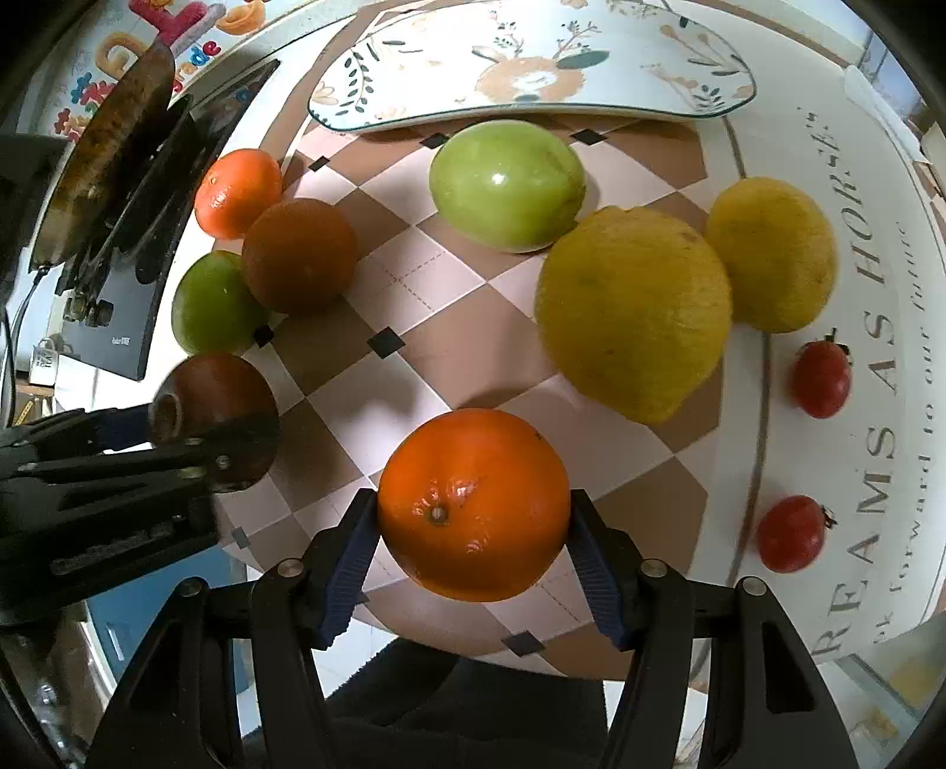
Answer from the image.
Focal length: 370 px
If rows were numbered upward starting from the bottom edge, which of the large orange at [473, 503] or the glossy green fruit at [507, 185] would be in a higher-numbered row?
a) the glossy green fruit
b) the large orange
a
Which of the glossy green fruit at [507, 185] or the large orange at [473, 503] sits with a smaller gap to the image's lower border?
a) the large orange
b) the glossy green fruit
a
